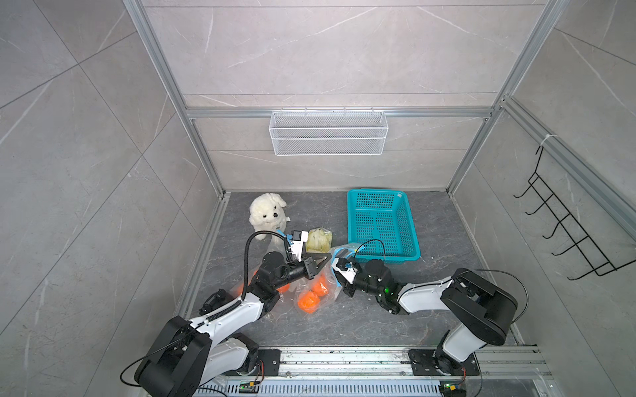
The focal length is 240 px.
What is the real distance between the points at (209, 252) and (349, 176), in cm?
72.7
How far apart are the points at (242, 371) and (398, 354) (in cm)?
47.7
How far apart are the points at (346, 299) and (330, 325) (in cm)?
10.9
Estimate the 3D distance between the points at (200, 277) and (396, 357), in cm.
77.4
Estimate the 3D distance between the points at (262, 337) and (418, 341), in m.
0.516
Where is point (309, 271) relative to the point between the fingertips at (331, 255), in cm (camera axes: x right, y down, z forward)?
-6.5, 2.9, -8.0
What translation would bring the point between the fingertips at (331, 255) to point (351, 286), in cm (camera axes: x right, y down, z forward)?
6.6, 9.9, 0.6
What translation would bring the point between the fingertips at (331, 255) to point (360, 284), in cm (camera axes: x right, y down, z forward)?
9.1, 8.7, -0.9
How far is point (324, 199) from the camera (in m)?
1.200
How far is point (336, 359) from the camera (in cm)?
76.2
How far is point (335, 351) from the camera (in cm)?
78.3
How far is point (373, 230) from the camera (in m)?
1.071
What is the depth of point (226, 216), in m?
1.135
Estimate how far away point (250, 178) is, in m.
1.209
